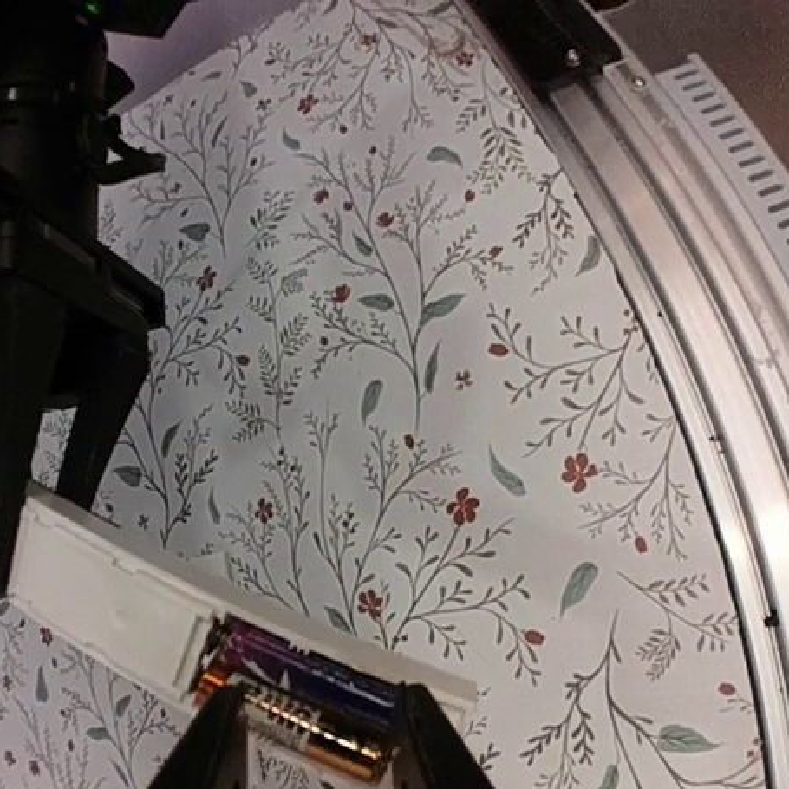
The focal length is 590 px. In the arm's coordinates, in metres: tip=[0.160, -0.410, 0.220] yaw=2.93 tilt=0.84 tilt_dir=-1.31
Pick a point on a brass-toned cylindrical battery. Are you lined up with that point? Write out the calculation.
Brass-toned cylindrical battery: at (321, 730)
Where the gripper would land if it went straight down: (367, 693)
Offset right in the image ≈ -0.009 m
Offset up in the image ≈ -0.008 m
Image right, in the arm's axes = (cos(yaw), sin(yaw)) = (cos(2.93), sin(2.93)) = (-0.978, 0.210)
Image up, in the arm's axes = (-sin(yaw), cos(yaw)) = (-0.210, -0.978)
Move = offset right * image right + offset up * image up = -0.009 * (-0.978, 0.210) + (-0.008) * (-0.210, -0.978) = (0.010, 0.006) m
New position = tip + move = (0.160, -0.410) + (0.010, 0.006) = (0.170, -0.404) m
Distance to move = sqrt(0.010^2 + 0.006^2) = 0.012 m
Lined up (within 0.02 m)? 0.012 < 0.02, so yes
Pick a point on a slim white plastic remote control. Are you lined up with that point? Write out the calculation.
Slim white plastic remote control: at (108, 599)
Where the gripper would land if it went straight down: (367, 693)
Offset right in the image ≈ -0.058 m
Offset up in the image ≈ 0.018 m
Image right, in the arm's axes = (cos(yaw), sin(yaw)) = (cos(2.93), sin(2.93)) = (-0.978, 0.210)
Image up, in the arm's axes = (-sin(yaw), cos(yaw)) = (-0.210, -0.978)
Move = offset right * image right + offset up * image up = -0.058 * (-0.978, 0.210) + 0.018 * (-0.210, -0.978) = (0.053, -0.030) m
New position = tip + move = (0.160, -0.410) + (0.053, -0.030) = (0.213, -0.440) m
Distance to move = sqrt(0.053^2 + (-0.030)^2) = 0.061 m
Lined up (within 0.02 m)? 0.061 >= 0.02, so no
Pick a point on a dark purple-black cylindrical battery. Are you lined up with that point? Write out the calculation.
Dark purple-black cylindrical battery: at (292, 663)
Where the gripper would land if it went straight down: (367, 693)
Offset right in the image ≈ -0.016 m
Offset up in the image ≈ 0.006 m
Image right, in the arm's axes = (cos(yaw), sin(yaw)) = (cos(2.93), sin(2.93)) = (-0.978, 0.210)
Image up, in the arm's axes = (-sin(yaw), cos(yaw)) = (-0.210, -0.978)
Move = offset right * image right + offset up * image up = -0.016 * (-0.978, 0.210) + 0.006 * (-0.210, -0.978) = (0.014, -0.009) m
New position = tip + move = (0.160, -0.410) + (0.014, -0.009) = (0.174, -0.419) m
Distance to move = sqrt(0.014^2 + (-0.009)^2) = 0.017 m
Lined up (within 0.02 m)? 0.017 < 0.02, so yes
